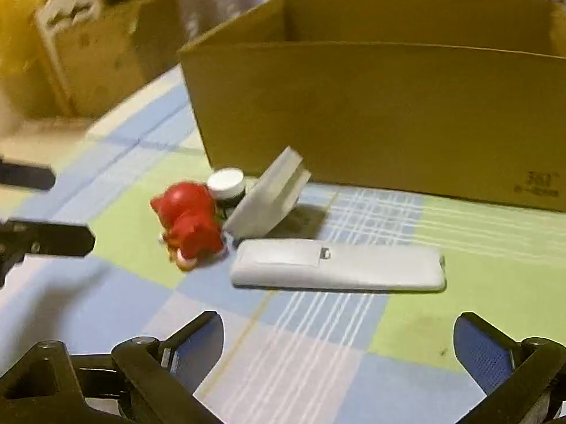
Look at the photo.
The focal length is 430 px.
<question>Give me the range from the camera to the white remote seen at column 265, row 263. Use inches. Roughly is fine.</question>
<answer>11</answer>
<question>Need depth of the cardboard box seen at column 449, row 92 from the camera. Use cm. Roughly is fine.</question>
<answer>28</answer>
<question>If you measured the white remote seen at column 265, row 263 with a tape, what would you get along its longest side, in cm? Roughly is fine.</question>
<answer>14</answer>
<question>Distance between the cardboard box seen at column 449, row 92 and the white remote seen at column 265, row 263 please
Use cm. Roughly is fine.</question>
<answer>17</answer>
